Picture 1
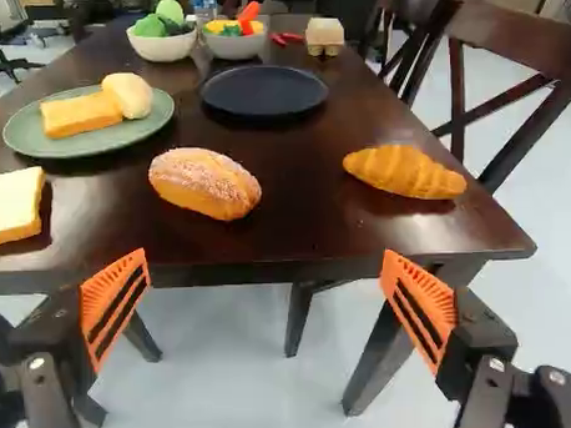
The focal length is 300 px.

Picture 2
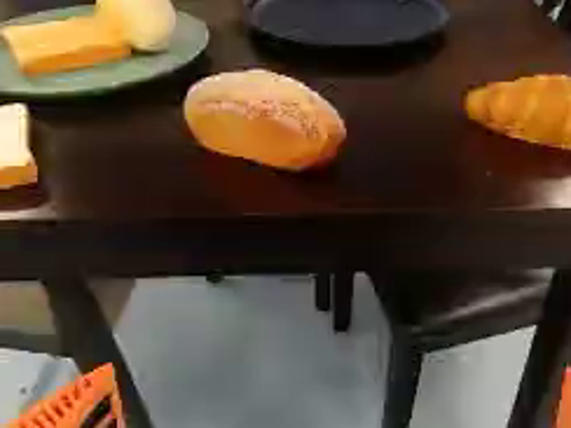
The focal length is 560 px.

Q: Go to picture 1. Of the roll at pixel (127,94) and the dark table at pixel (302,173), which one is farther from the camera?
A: The roll.
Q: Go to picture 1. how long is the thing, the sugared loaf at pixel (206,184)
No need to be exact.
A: ~12 centimetres.
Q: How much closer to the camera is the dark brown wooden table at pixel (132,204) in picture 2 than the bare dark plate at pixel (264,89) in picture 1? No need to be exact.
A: 20 centimetres.
